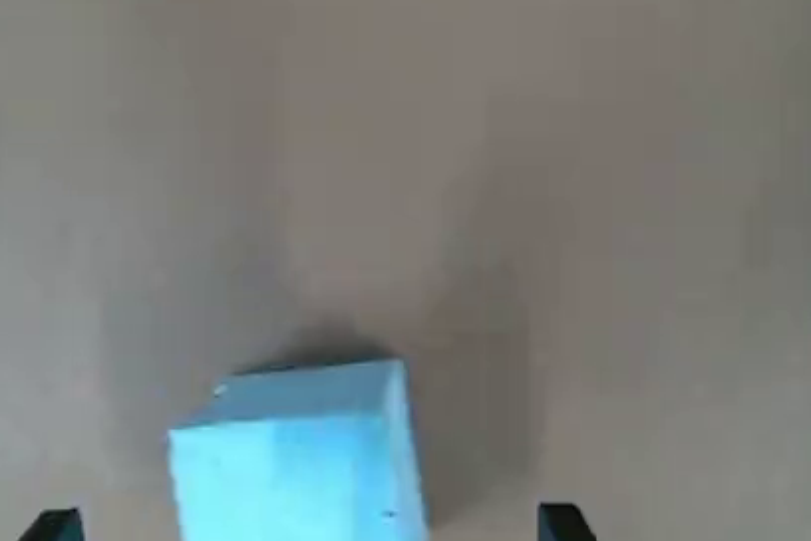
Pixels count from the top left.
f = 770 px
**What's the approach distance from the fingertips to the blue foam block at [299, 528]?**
Approx. 3.6 centimetres.

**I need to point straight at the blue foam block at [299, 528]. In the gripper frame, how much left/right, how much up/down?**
Left 0.7 centimetres and down 2.2 centimetres.

